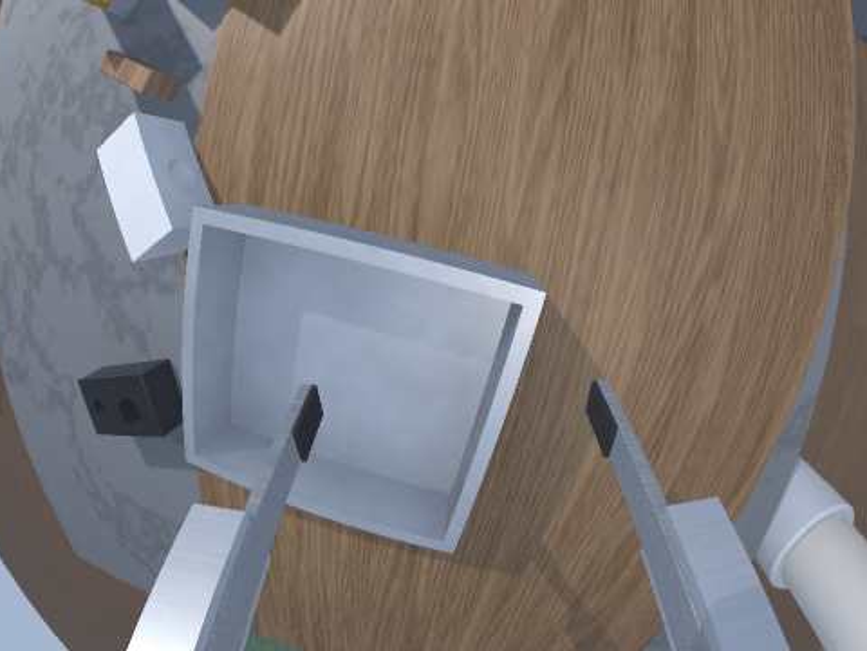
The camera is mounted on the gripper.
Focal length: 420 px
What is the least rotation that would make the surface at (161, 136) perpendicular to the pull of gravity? About 90 deg
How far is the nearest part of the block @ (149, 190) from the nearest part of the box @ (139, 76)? About 1.7 cm
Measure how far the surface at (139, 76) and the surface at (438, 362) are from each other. About 22.5 cm
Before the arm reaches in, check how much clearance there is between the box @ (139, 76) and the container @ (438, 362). About 8.7 cm
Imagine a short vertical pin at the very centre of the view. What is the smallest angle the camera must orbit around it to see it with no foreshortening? About 73 deg
